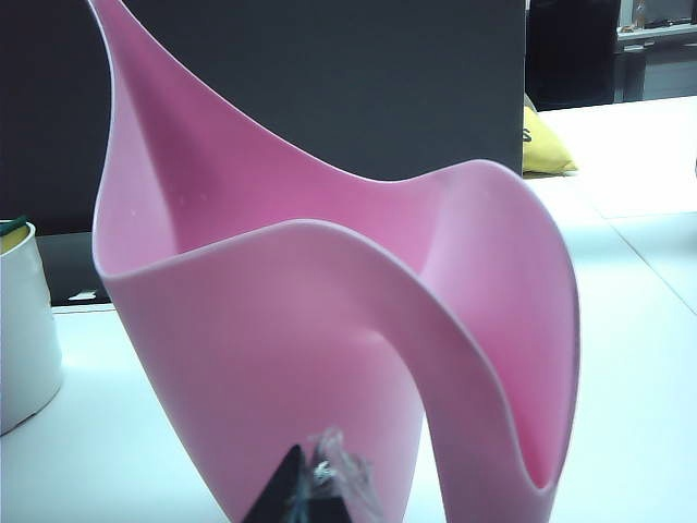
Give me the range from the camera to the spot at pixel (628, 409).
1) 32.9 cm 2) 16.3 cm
1)
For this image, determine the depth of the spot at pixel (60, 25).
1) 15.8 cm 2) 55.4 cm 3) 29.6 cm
2)
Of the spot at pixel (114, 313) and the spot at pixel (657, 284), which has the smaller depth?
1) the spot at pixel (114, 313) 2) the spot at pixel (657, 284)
2)
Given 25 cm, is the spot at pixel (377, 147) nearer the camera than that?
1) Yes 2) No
2)
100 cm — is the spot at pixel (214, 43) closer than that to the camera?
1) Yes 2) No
1)
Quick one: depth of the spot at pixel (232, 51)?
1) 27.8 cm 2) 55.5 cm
2)
